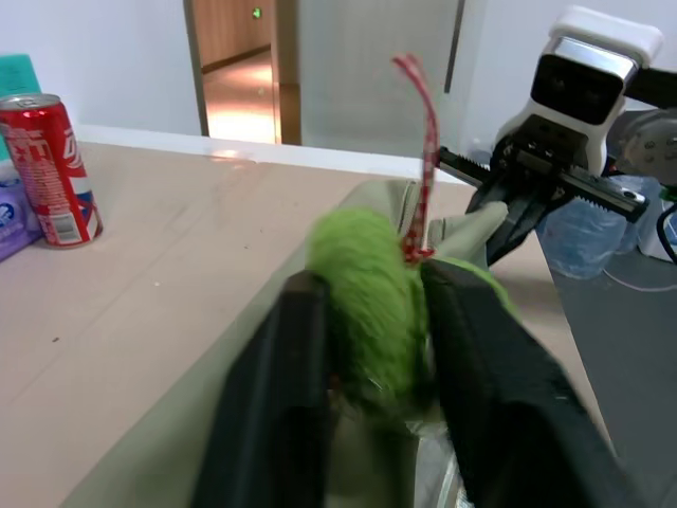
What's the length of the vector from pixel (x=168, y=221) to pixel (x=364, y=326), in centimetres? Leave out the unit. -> 43.7
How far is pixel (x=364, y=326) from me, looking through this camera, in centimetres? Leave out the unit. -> 7.9
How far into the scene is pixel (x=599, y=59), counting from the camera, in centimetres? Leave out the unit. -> 19.4
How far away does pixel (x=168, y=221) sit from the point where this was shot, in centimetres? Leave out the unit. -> 46.7
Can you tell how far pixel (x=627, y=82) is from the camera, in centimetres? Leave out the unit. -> 19.3
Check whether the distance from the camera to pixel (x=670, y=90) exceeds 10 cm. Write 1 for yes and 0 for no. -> 1
